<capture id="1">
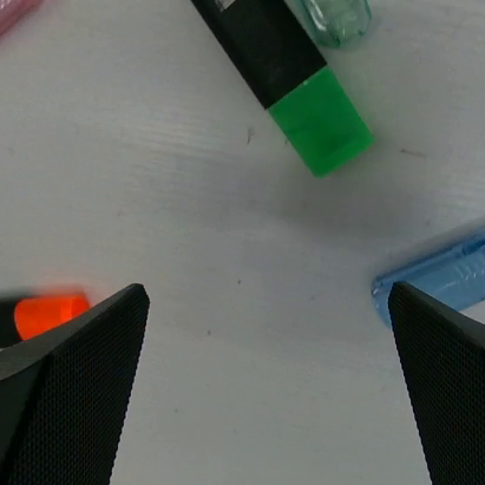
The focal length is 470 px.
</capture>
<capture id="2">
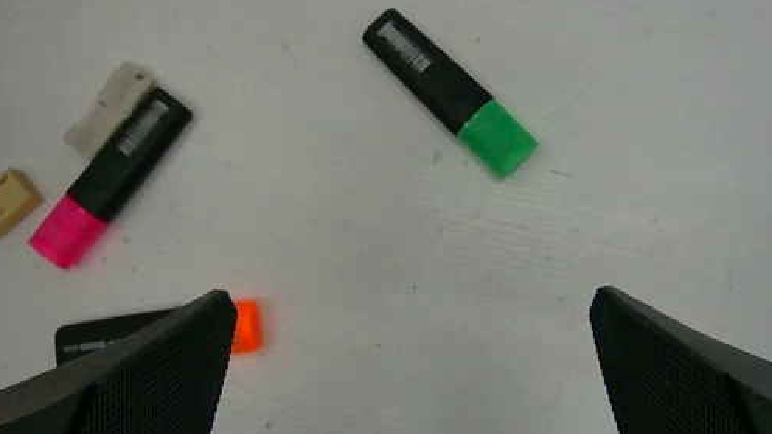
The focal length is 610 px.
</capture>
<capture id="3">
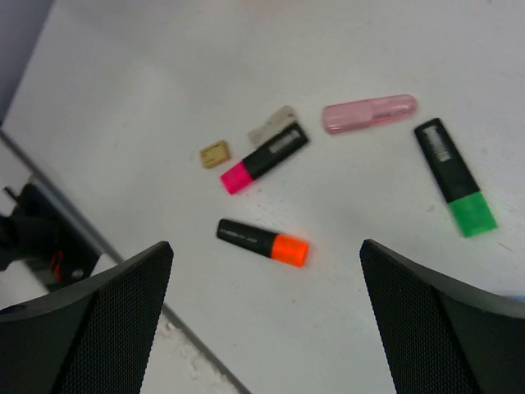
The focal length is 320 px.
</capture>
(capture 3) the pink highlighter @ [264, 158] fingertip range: 0.201 meters.
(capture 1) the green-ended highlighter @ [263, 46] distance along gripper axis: 0.064 meters.
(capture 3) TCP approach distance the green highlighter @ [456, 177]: 0.105 meters.
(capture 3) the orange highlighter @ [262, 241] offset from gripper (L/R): 0.005 meters left.
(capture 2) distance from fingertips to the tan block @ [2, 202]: 0.275 meters.
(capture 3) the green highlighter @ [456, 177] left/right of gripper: Right.
